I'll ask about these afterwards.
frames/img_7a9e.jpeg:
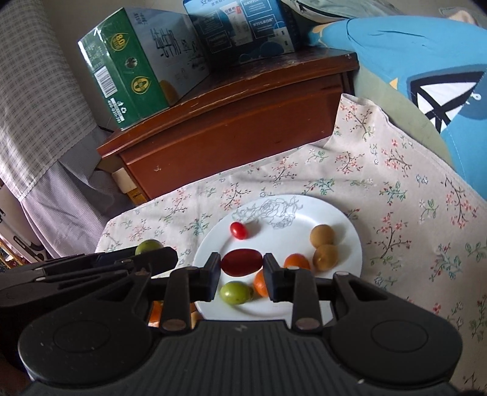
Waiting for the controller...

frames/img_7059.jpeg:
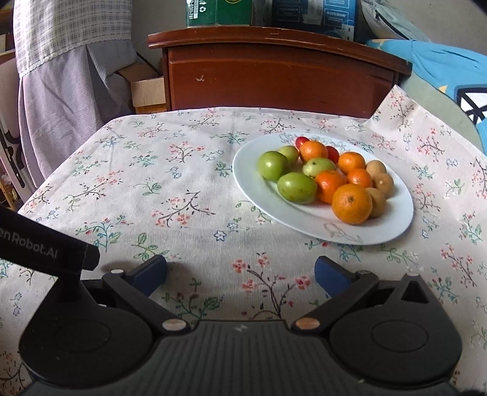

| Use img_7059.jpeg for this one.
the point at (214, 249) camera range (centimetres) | 16.7 |
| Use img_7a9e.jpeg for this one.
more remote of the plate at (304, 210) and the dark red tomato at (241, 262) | plate |
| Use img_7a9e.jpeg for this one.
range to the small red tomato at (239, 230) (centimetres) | 29.8 |
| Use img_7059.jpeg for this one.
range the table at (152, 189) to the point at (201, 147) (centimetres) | 9.8 |
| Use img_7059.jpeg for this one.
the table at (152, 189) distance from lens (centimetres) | 22.6 |
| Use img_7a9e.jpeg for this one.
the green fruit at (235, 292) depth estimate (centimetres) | 22.2 |
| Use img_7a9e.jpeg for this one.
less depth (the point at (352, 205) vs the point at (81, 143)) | point at (352, 205) |
